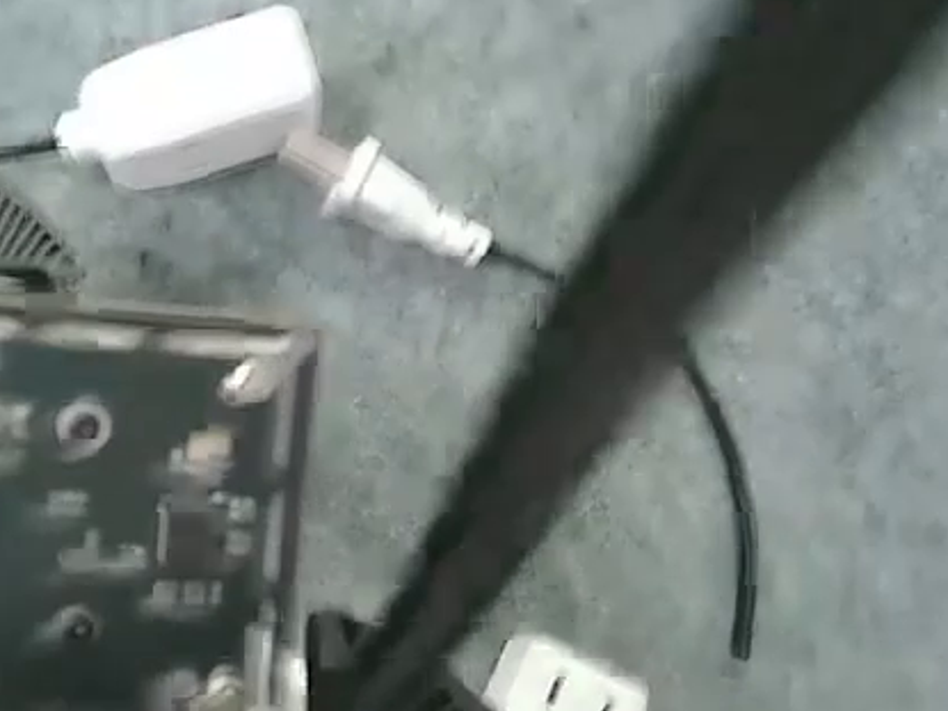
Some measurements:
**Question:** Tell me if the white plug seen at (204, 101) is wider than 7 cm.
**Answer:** No

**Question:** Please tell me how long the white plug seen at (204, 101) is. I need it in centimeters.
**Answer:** 6.1

